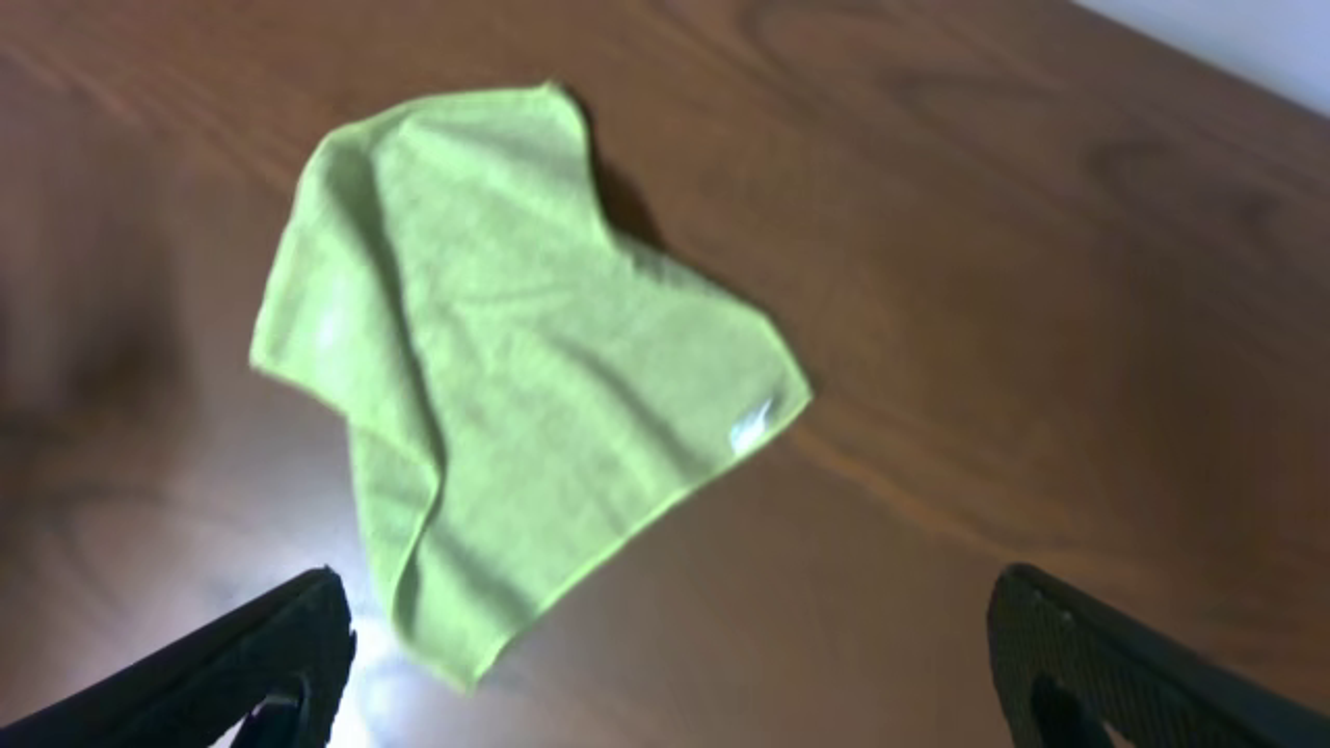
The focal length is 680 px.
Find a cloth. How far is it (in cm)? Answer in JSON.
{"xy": [551, 377], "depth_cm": 40.0}
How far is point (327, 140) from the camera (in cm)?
40.4
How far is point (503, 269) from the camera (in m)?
0.407
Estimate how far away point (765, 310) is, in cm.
40.6
